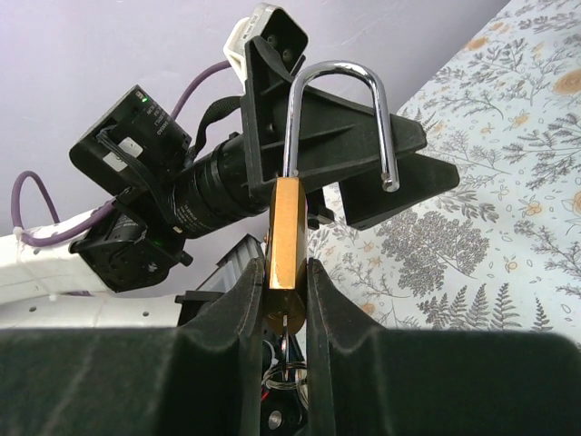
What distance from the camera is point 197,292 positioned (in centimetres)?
41.5

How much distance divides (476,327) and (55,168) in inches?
25.12

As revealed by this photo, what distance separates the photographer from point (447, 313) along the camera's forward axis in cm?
35.2

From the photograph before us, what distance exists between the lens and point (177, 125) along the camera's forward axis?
9.97 inches

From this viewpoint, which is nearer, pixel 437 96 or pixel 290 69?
pixel 290 69

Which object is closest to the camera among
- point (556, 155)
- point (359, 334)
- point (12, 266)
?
point (359, 334)

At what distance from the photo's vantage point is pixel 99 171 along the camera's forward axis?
244mm

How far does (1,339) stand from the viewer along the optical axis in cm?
3.3

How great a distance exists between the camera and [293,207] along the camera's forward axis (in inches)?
5.03

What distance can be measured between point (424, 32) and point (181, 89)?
0.442 meters

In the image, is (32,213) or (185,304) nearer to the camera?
(185,304)

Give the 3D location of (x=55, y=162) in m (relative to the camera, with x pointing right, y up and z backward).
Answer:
(-0.383, 0.097, -0.575)

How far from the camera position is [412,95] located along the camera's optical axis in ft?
2.249

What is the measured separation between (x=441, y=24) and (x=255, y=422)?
745 millimetres

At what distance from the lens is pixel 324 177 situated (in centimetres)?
17.3

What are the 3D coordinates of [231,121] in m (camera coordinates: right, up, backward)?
(-0.103, 0.174, -0.615)

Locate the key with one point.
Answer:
(285, 346)

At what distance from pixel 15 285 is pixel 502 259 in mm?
458

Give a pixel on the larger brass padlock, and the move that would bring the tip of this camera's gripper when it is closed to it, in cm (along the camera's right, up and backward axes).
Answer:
[287, 238], offset (0.0, 1.4, 2.8)
